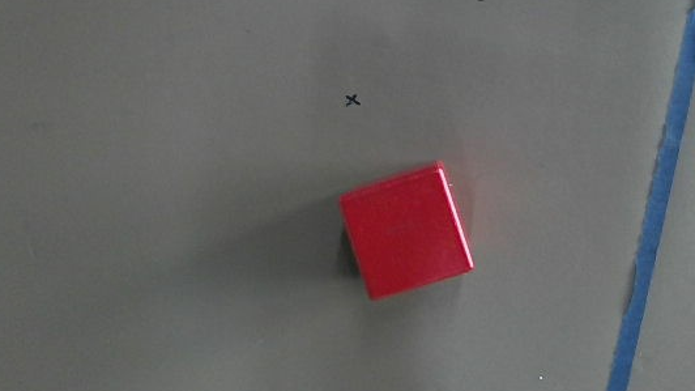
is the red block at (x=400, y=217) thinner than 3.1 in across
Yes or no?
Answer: Yes
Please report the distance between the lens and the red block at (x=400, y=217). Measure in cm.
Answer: Roughly 26.9 cm.
